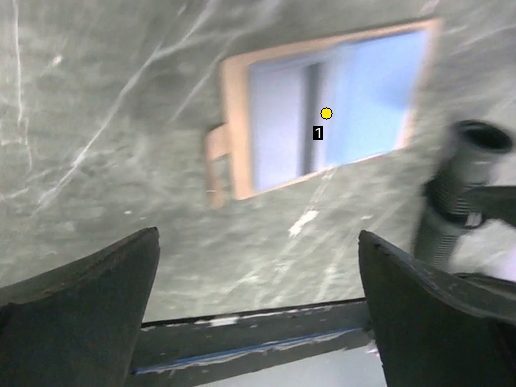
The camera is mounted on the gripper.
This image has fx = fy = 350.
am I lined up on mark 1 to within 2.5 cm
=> no
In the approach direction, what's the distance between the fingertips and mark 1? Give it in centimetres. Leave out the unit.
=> 11.4
